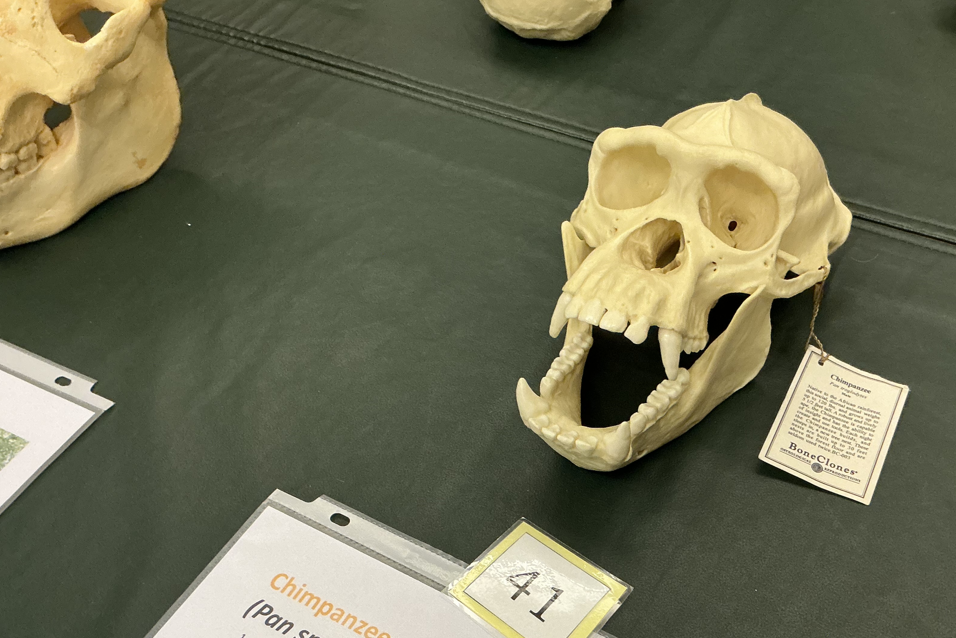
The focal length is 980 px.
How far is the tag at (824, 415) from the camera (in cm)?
47.3
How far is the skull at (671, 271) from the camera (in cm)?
47.1
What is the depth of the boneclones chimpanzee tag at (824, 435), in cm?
47.3
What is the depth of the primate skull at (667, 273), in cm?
47.1
